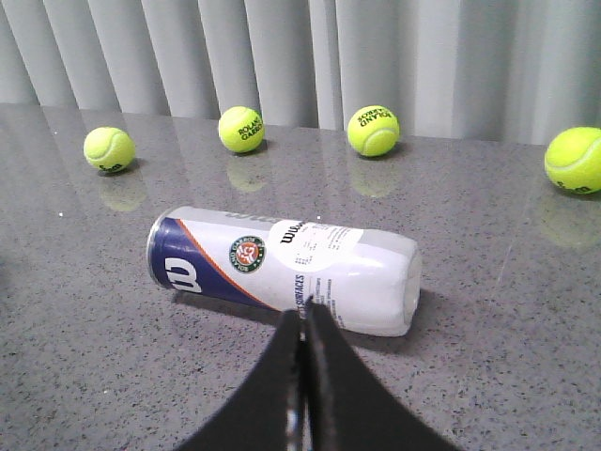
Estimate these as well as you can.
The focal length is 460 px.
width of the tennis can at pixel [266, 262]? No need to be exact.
About 7 centimeters
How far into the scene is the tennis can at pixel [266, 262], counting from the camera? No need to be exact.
About 34 centimeters
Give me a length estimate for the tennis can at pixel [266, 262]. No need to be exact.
About 22 centimeters
